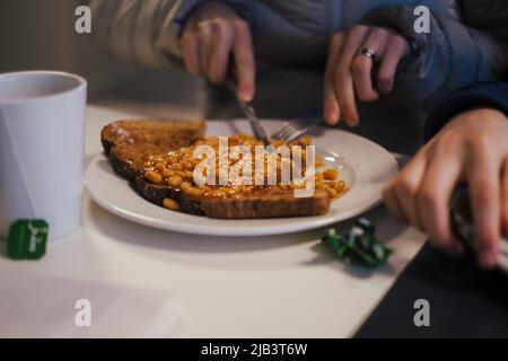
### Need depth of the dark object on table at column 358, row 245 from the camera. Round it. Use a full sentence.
The dark object on table at column 358, row 245 lies at roughly 27 inches from the camera.

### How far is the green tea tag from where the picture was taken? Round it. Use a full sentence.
The distance between the camera and the green tea tag comes out to 27 inches.

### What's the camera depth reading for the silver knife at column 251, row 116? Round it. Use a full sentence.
From where the picture was taken, the silver knife at column 251, row 116 is about 36 inches away.

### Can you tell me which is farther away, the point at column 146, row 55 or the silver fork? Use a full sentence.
Of the point at column 146, row 55 and the silver fork, the one sitting further away is the point at column 146, row 55.

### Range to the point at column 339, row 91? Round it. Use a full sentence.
The estimated depth of the point at column 339, row 91 from the camera is 35 inches.

